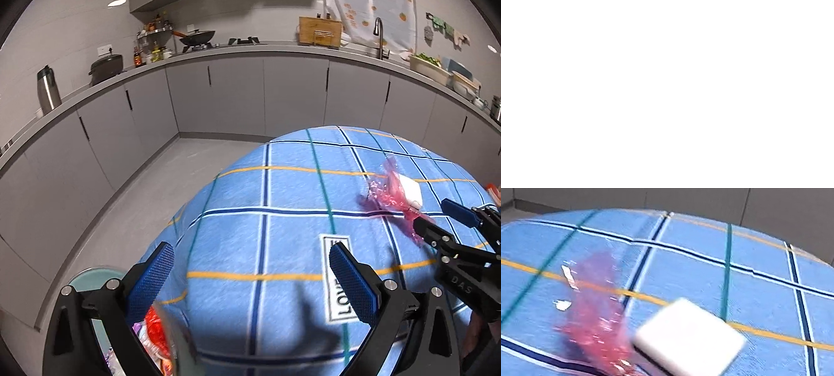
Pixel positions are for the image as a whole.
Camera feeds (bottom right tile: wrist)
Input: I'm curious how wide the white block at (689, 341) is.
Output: 57 millimetres
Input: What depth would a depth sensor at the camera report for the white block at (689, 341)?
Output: 191 millimetres
